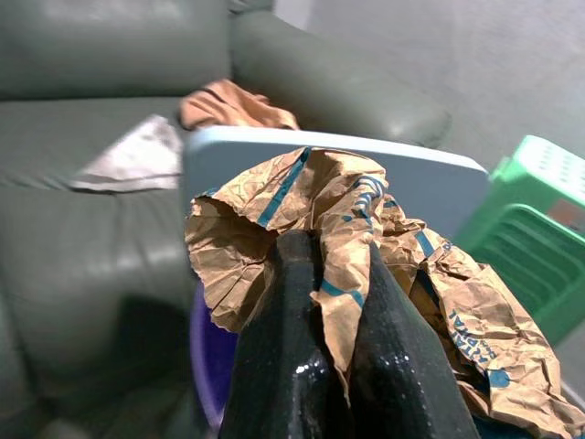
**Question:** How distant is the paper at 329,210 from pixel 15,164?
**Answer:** 583 millimetres

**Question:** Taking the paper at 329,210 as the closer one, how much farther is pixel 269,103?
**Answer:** 730 millimetres

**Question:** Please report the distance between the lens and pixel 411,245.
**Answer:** 106 millimetres

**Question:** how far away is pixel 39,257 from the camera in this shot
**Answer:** 405 millimetres

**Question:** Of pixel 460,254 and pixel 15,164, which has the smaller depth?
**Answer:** pixel 460,254

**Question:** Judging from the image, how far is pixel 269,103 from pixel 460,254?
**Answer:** 772 millimetres

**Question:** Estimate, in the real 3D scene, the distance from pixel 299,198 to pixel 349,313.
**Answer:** 51 millimetres

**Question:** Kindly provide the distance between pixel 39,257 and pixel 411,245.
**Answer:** 434 millimetres

